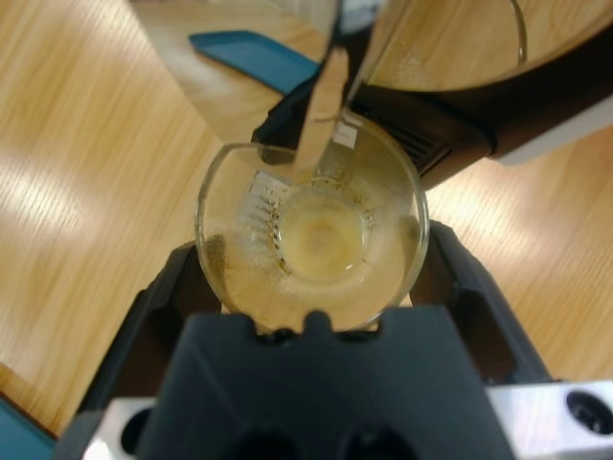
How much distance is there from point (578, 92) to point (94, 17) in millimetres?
297

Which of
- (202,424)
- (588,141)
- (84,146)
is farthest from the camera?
(84,146)

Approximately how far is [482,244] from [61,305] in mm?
301

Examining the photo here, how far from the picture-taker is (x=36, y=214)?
208 millimetres

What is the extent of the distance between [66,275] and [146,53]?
0.561 ft

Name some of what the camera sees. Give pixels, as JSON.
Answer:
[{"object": "small clear glass", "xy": [311, 235]}]

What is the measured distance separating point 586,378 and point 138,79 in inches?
14.53

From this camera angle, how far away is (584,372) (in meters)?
0.182

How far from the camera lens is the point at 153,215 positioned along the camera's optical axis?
0.662 feet

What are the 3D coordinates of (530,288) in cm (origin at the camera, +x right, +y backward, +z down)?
(14.2, -18.4, 2.6)

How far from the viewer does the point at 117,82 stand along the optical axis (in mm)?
202

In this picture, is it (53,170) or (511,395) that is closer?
(511,395)

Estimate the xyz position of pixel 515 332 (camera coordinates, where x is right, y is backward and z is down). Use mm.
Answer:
(47, -66, 19)

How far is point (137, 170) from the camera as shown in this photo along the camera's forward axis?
0.202m

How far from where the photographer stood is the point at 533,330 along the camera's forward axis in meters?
0.184

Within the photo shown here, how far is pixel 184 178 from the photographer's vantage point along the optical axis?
0.200 meters

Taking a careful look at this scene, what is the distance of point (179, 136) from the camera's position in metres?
0.200

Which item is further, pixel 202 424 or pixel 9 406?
pixel 9 406
